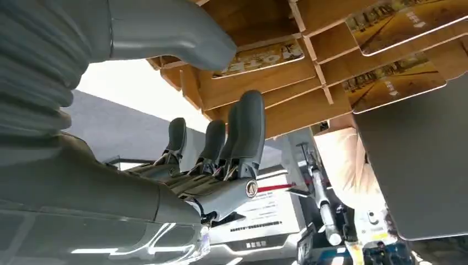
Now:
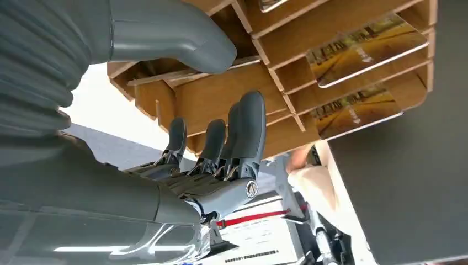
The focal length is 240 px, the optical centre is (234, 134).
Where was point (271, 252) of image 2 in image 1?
[275, 223]
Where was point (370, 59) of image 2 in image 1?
[423, 24]
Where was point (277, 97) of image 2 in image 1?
[308, 68]
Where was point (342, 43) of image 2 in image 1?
[389, 7]
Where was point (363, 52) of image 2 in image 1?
[415, 17]
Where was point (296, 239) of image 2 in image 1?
[299, 211]
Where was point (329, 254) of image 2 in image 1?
[332, 226]
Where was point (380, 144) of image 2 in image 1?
[409, 119]
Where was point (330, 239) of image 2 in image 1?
[333, 212]
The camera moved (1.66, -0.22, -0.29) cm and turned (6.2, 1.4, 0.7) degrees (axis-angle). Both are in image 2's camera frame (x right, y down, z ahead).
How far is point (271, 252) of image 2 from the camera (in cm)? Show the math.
Same point in image 1: (275, 223)
Lens distortion: small
Corrected for the turn = (275, 223) rotated by (-6.2, -1.4, -0.7) degrees = (272, 253)
Disparity in x = 272 - 271 = 1 px, too small to triangulate
Depth ~ 650.9 cm
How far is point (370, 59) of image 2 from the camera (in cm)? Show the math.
Same point in image 1: (423, 24)
Lens distortion: small
Corrected for the turn = (423, 24) rotated by (-6.2, -1.4, -0.7) degrees = (405, 54)
Disparity in x = 405 - 370 = 35 px
Pixels from centre = 405 - 234 = 171 px
Depth = (focal length * move right - pixels from centre * move ahead) / disparity = (240 * 1.66 - 171 * (-0.29)) / 35 = (398.4 - (-49.59)) / 35 = 447.99 / 35 = 12.8 cm
